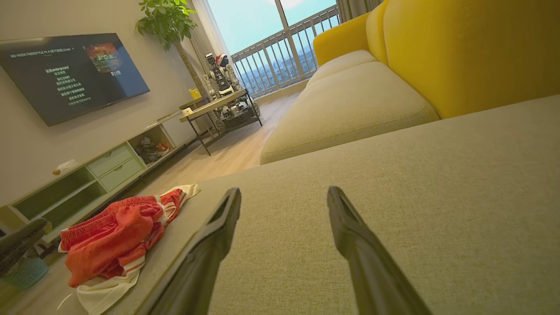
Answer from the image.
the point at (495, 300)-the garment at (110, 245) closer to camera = The point at (495, 300)
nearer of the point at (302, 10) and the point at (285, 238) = The point at (285, 238)
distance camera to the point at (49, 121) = 183 centimetres
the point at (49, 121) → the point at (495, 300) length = 285 centimetres
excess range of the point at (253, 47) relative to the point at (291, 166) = 342 centimetres
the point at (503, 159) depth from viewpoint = 25 centimetres
